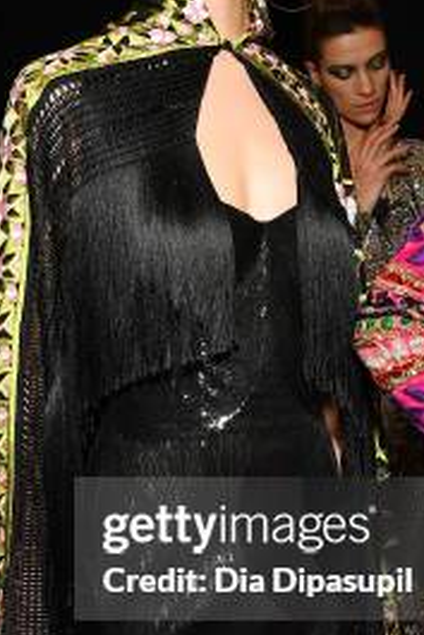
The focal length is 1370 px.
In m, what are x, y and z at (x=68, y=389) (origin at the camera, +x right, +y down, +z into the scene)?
(-0.14, 0.07, 1.37)

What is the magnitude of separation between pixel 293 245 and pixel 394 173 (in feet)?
3.07

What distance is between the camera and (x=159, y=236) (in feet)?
4.39

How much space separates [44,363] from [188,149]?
0.85ft

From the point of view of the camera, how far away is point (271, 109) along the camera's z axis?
58.0 inches

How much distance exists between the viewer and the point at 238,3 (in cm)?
149

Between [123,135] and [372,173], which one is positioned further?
[372,173]

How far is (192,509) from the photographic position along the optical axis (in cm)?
136

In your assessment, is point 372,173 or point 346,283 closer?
point 346,283

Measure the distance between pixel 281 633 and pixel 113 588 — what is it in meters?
0.18

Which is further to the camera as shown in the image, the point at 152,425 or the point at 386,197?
the point at 386,197

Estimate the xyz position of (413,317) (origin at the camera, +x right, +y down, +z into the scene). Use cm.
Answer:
(18, 0, 126)

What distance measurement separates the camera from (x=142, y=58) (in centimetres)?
142

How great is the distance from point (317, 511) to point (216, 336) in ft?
0.74

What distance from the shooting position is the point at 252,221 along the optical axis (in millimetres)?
1399

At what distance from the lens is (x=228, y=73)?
1457mm

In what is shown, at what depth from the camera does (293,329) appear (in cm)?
140

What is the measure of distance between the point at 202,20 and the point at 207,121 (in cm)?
12

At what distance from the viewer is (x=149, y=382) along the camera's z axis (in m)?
1.37

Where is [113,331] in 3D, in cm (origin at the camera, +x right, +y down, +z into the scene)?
(-10, 1, 135)

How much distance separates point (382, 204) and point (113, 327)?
1041 millimetres
